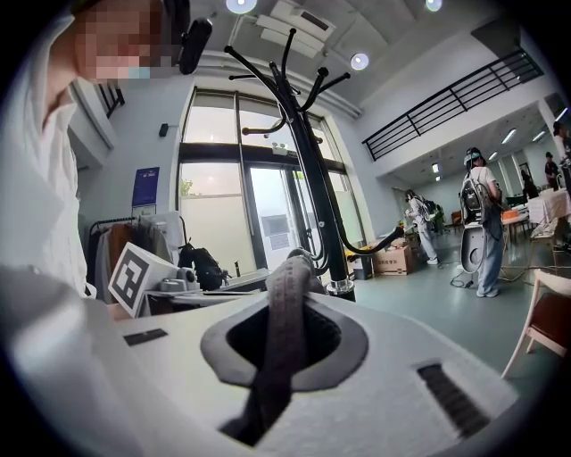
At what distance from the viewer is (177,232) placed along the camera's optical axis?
3.340 feet

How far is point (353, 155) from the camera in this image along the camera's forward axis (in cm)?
302.8

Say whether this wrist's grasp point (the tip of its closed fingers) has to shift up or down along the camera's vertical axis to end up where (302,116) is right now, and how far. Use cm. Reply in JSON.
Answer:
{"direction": "up", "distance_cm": 31.4}

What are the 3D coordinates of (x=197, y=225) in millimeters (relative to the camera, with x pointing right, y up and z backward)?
(-1149, 6, -1571)

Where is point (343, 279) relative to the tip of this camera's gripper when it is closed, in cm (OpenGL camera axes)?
(11.7, -5.0, -12.8)

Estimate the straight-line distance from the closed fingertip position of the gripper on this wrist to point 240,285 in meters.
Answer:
1.345

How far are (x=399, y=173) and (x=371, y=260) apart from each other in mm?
3282

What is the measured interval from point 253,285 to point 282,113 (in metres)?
1.428

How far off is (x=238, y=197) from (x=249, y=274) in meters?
1.086

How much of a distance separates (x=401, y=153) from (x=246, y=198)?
3917mm

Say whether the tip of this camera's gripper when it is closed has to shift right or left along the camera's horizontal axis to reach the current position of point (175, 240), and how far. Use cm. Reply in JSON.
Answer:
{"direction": "left", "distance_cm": 95.8}

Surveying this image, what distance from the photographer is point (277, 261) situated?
76.62 inches

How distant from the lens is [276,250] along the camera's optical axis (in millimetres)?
1974

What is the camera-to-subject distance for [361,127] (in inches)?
135.25

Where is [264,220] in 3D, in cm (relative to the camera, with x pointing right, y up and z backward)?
(-32.1, 8.7, -198.8)

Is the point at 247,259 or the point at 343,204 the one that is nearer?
the point at 247,259

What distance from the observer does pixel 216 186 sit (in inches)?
70.02

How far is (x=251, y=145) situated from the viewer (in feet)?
6.673

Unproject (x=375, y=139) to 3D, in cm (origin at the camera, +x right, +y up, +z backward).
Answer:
(266.3, 258.0, -320.1)

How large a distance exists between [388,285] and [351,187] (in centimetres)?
228.6

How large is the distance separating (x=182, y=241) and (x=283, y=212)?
1462 mm

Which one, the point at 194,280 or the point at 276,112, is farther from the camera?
the point at 276,112

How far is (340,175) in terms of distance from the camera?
3.127 metres

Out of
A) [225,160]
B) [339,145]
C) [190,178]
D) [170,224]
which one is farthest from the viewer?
[339,145]

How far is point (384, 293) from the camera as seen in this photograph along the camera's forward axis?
1.596m

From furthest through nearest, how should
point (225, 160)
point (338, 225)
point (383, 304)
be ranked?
point (225, 160)
point (383, 304)
point (338, 225)

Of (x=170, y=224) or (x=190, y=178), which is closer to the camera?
(x=170, y=224)
